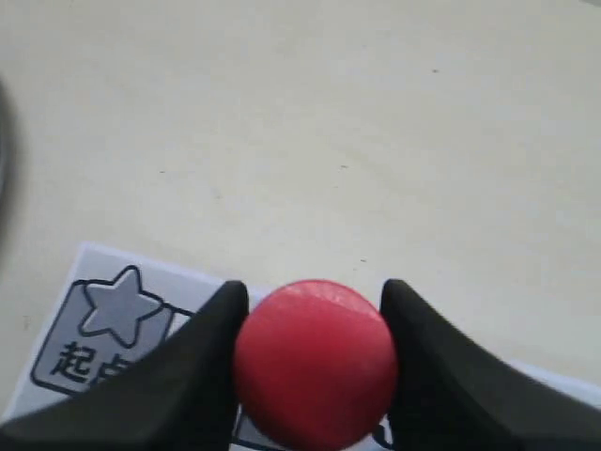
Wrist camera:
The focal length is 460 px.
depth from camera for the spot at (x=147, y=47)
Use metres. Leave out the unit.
0.280
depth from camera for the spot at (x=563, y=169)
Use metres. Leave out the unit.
0.261
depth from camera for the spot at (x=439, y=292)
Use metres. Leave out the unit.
0.235
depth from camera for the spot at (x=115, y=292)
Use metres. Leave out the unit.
0.230
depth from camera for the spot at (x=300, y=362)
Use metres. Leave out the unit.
0.095
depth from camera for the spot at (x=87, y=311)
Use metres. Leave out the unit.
0.226
